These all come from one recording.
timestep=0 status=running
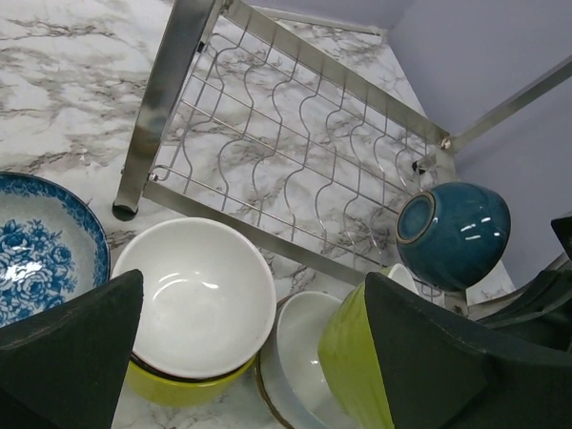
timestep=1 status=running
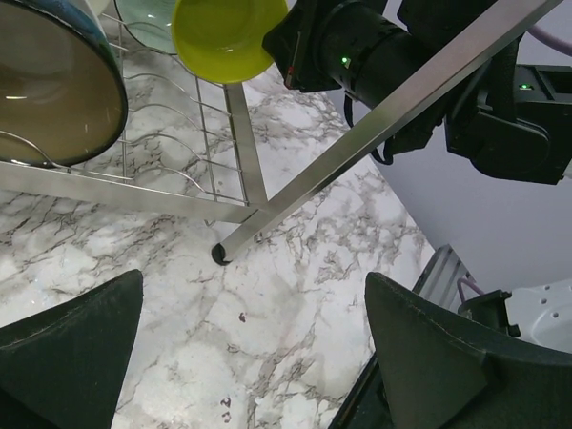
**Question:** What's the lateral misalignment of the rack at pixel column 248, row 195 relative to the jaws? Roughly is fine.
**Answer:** Left by 14 millimetres

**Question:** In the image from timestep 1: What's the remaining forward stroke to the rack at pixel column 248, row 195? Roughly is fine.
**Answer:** About 174 millimetres

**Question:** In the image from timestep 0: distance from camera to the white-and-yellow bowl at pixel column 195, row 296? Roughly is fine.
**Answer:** About 306 millimetres

